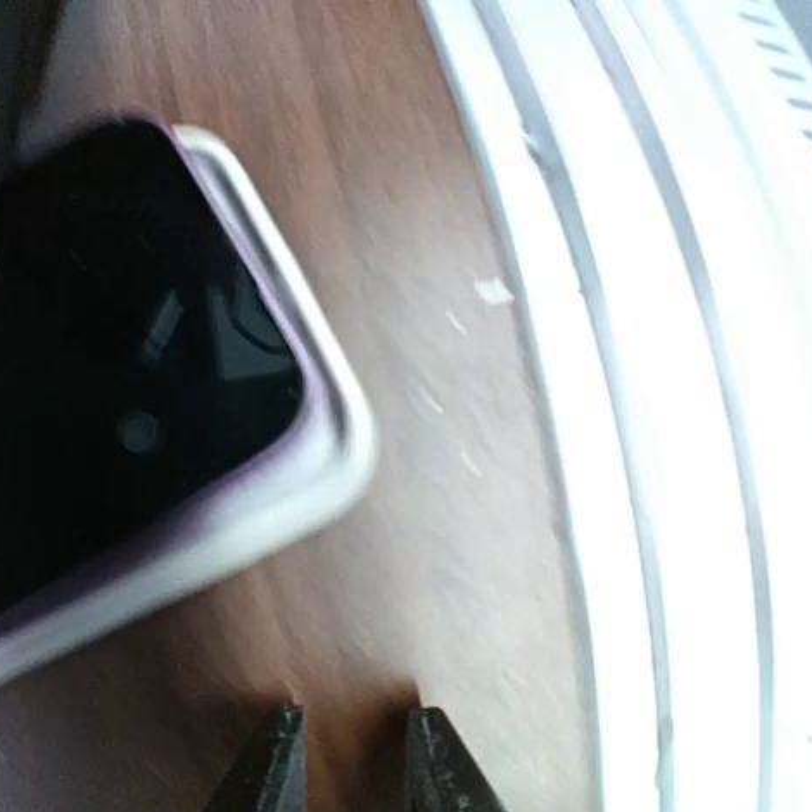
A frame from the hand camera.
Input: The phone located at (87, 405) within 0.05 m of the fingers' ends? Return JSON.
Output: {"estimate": false}
